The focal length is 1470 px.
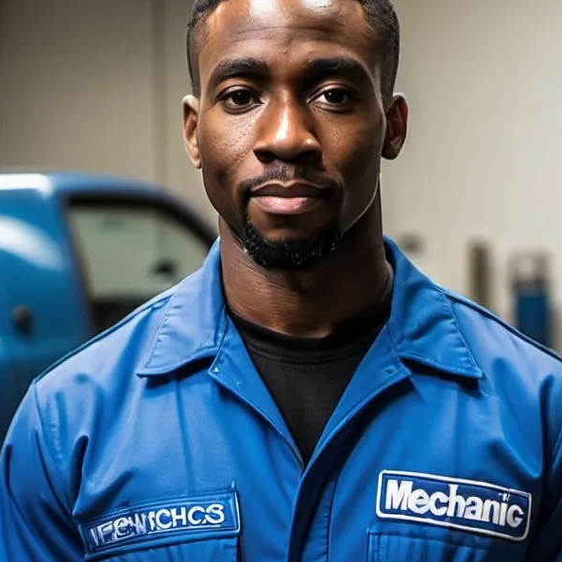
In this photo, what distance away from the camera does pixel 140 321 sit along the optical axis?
1916mm

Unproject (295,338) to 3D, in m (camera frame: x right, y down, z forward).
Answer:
(0.02, 0.07, 1.83)

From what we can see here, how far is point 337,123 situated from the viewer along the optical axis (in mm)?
1724

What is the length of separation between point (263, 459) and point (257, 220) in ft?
0.93

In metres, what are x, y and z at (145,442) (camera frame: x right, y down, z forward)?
(-0.16, 0.19, 1.77)

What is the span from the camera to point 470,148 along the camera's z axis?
10161 millimetres

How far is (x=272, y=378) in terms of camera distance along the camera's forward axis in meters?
1.83

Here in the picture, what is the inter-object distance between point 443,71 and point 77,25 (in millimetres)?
3340

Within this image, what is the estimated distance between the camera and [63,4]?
476 inches

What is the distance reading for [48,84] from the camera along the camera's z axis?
12.2 meters

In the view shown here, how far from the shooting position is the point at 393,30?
1837 millimetres

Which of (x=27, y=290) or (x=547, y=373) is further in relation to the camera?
(x=27, y=290)

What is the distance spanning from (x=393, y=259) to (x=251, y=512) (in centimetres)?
42

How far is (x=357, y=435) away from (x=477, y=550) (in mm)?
194

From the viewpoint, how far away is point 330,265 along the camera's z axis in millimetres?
1801

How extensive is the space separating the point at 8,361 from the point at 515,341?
3743mm

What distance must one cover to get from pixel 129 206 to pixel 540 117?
4.57 meters

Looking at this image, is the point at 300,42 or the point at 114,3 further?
the point at 114,3

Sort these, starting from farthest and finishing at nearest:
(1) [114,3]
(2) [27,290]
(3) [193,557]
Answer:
(1) [114,3]
(2) [27,290]
(3) [193,557]

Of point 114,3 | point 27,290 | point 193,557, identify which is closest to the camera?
point 193,557

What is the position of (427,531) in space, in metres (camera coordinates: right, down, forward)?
(0.17, 0.29, 1.69)

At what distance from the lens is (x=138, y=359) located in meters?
1.85

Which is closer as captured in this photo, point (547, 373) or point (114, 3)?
point (547, 373)
